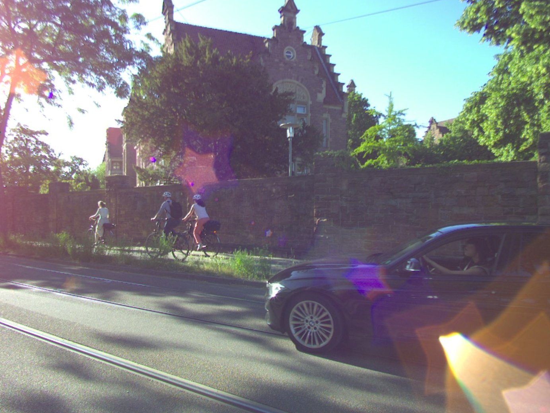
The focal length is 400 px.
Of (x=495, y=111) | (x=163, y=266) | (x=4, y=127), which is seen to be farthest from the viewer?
(x=495, y=111)

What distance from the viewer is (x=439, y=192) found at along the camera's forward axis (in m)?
9.35

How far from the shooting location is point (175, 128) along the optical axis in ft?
66.3

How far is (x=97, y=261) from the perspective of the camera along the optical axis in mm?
10545

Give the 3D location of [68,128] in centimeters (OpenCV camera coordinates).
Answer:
(-1030, -378, 1875)

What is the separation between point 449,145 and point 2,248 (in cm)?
7367

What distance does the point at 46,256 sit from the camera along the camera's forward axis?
39.4ft

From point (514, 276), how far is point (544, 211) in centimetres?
521

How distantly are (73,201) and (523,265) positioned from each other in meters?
17.4

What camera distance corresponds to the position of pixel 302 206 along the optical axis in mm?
11156

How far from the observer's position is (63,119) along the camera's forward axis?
1862 centimetres

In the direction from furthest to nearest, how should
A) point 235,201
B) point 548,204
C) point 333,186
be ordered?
point 235,201, point 333,186, point 548,204

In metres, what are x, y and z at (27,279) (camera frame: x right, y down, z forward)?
(-5.94, 1.70, 8.92)

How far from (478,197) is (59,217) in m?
17.1

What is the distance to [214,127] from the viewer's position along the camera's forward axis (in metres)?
17.5

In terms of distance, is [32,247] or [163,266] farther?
[32,247]

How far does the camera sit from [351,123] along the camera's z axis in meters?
78.3

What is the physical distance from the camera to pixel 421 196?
31.3ft

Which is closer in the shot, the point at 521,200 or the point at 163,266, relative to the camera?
the point at 521,200

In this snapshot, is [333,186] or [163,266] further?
[333,186]

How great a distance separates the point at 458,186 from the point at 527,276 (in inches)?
215

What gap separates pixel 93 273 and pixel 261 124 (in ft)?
31.1

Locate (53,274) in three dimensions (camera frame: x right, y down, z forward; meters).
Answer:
(-5.73, 1.71, 9.70)
